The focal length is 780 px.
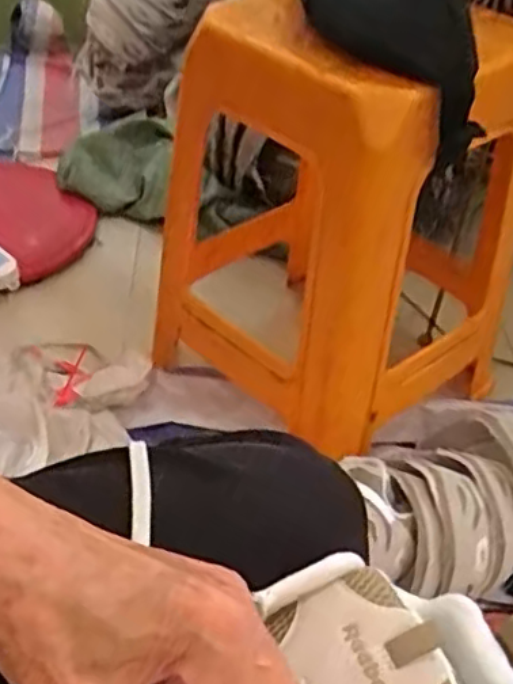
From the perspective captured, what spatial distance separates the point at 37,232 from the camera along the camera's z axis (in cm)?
134.6

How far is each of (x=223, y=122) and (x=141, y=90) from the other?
33.9 cm

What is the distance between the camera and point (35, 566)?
0.24m

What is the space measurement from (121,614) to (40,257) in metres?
1.15

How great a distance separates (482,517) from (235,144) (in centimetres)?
74.4

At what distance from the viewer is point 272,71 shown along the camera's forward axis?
0.80 meters

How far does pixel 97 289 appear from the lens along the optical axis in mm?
1237

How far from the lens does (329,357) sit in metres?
0.90

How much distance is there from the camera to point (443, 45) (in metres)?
0.81

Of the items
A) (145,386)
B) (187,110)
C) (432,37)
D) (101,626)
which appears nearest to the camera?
(101,626)

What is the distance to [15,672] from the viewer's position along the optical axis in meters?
0.23

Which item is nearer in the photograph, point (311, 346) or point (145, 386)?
point (311, 346)

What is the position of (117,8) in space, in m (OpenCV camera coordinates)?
(-0.244, -0.566, 1.469)

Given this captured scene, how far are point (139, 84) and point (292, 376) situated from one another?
2.880ft

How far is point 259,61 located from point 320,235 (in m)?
0.17

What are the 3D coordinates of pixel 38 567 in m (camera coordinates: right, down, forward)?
(-0.069, 0.071, 0.238)

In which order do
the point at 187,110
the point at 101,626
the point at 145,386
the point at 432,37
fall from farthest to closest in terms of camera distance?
1. the point at 145,386
2. the point at 187,110
3. the point at 432,37
4. the point at 101,626

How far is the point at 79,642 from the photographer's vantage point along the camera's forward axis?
0.23 metres

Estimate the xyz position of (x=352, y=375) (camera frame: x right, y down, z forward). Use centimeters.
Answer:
(11.0, 4.1, 90.8)

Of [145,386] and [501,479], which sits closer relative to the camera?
[501,479]

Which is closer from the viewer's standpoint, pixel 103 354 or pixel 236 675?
pixel 236 675

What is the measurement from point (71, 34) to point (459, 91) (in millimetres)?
1240

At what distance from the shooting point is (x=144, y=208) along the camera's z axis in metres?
1.38
